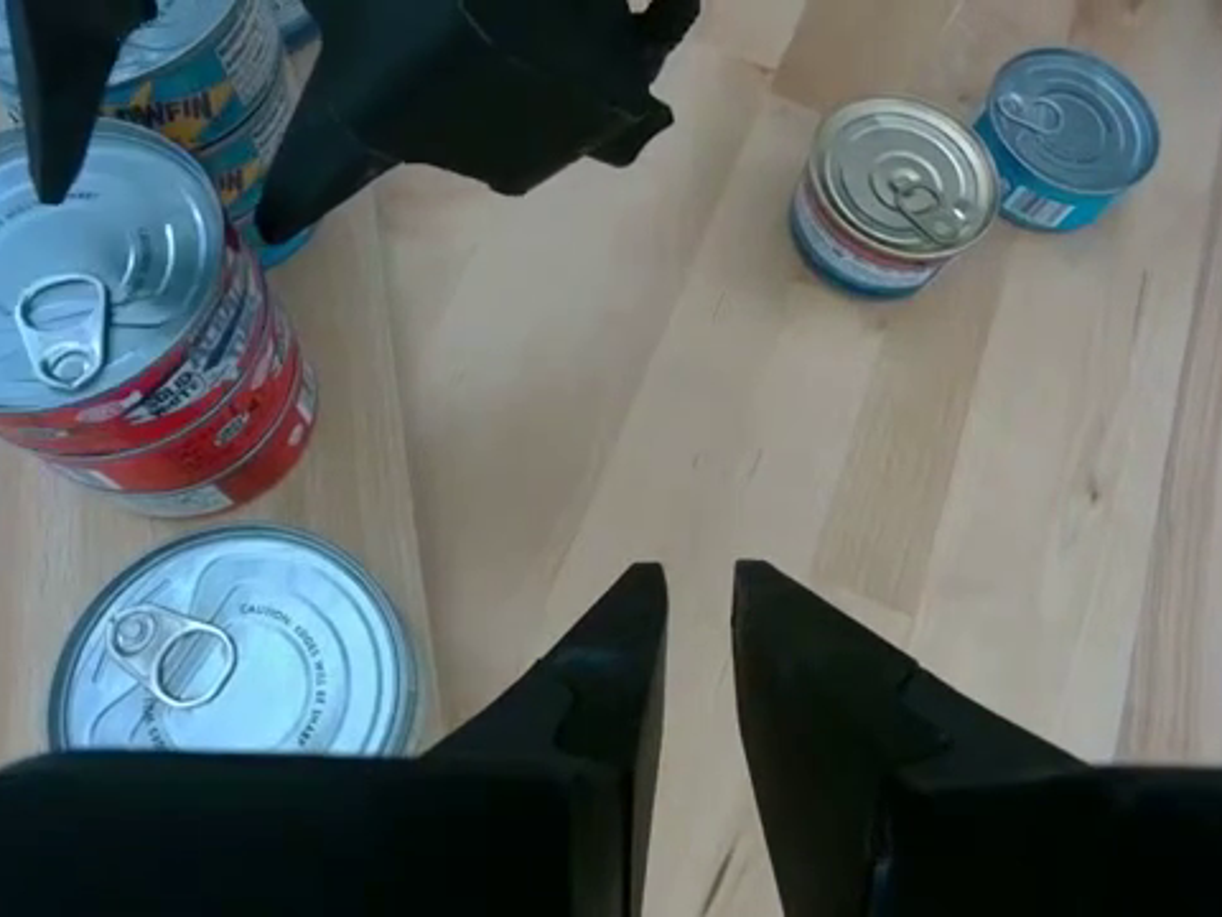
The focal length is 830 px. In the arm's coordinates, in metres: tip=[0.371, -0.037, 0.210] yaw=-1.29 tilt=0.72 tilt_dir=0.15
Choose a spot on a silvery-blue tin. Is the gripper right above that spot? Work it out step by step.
Silvery-blue tin: pixel (1070, 118)
Where the gripper would land: (580, 725)
Error right in the image ≈ 0.230 m
Error up in the image ≈ 0.276 m
Image right, in the arm's axes = (cos(yaw), sin(yaw)) = (cos(-1.29), sin(-1.29)) = (0.277, -0.961)
Image up, in the arm's axes = (-sin(yaw), cos(yaw)) = (0.961, 0.277)
Move = error right · image right + error up · image up = 0.230 · (0.277, -0.961) + 0.276 · (0.961, 0.277) = (0.329, -0.145) m
Goal = tip + move = (0.371, -0.037) + (0.329, -0.145) = (0.700, -0.182) m
Length of the move = √(0.329² + (-0.145)²) = 0.360 m
Lined up (within 0.02 m)? 0.360 ≥ 0.02, so no
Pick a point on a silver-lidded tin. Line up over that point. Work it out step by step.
Silver-lidded tin: pixel (238, 648)
Where the gripper would land: (580, 725)
Error right in the image ≈ -0.095 m
Error up in the image ≈ 0.012 m
Image right, in the arm's axes = (cos(yaw), sin(yaw)) = (cos(-1.29), sin(-1.29)) = (0.277, -0.961)
Image up, in the arm's axes = (-sin(yaw), cos(yaw)) = (0.961, 0.277)
Move = error right · image right + error up · image up = -0.095 · (0.277, -0.961) + 0.012 · (0.961, 0.277) = (-0.015, 0.095) m
Goal = tip + move = (0.371, -0.037) + (-0.015, 0.095) = (0.356, 0.058) m
Length of the move = √((-0.015)² + 0.095²) = 0.096 m
Already lined up (within 0.02 m)? 0.096 ≥ 0.02, so no
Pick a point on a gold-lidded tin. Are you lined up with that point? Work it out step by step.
Gold-lidded tin: pixel (894, 207)
Where the gripper would land: (580, 725)
Error right in the image ≈ 0.131 m
Error up in the image ≈ 0.211 m
Image right, in the arm's axes = (cos(yaw), sin(yaw)) = (cos(-1.29), sin(-1.29)) = (0.277, -0.961)
Image up, in the arm's axes = (-sin(yaw), cos(yaw)) = (0.961, 0.277)
Move = error right · image right + error up · image up = 0.131 · (0.277, -0.961) + 0.211 · (0.961, 0.277) = (0.239, -0.067) m
Goal = tip + move = (0.371, -0.037) + (0.239, -0.067) = (0.610, -0.104) m
Length of the move = √(0.239² + (-0.067)²) = 0.248 m
Lined up (within 0.02 m)? 0.248 ≥ 0.02, so no
